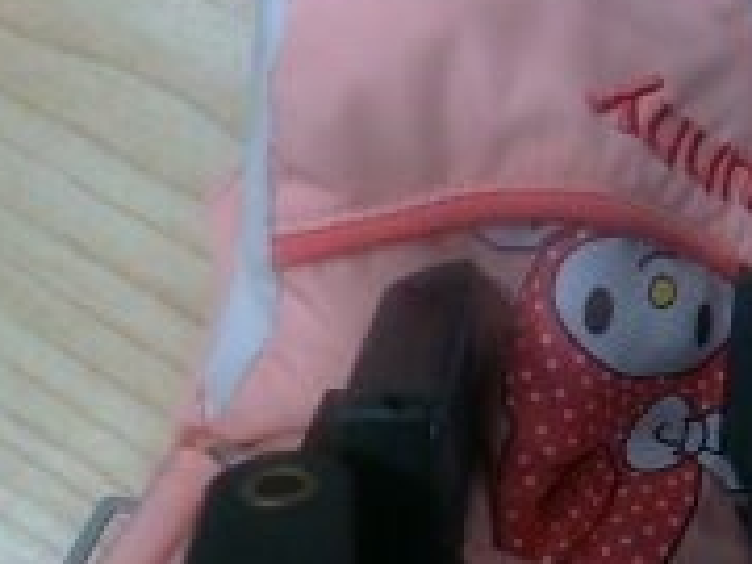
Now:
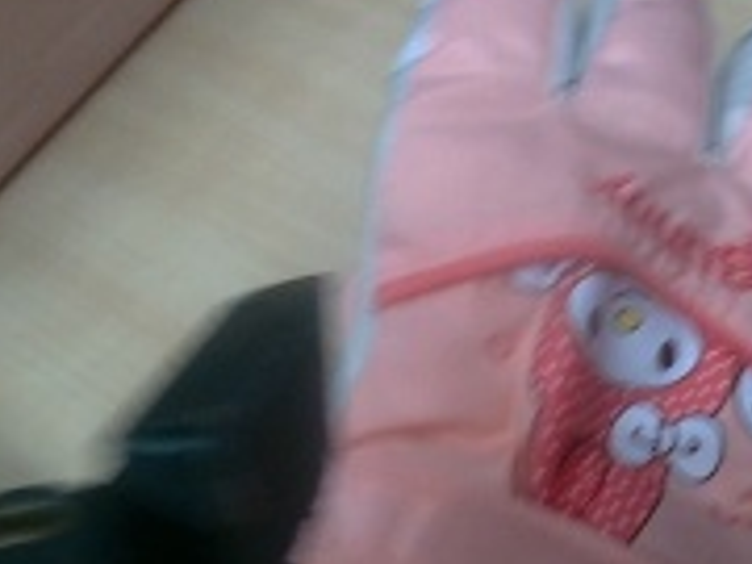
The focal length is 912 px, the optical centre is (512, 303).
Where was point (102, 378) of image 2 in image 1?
out of view
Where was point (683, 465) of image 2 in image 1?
moved
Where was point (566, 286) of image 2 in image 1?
moved
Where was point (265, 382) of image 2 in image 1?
on the gripper
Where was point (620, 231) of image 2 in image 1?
moved
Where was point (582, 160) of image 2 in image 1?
moved
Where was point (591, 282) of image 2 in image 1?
moved
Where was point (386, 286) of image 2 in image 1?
moved
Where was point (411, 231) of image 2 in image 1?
moved
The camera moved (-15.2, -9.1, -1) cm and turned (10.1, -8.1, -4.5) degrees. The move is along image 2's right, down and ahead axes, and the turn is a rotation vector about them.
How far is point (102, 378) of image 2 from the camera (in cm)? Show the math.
In image 1: out of view, so can't triangulate
Depth ≈ 24.3 cm
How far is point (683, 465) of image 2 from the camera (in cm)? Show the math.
In image 1: it moved, so can't triangulate
Depth ≈ 13.6 cm
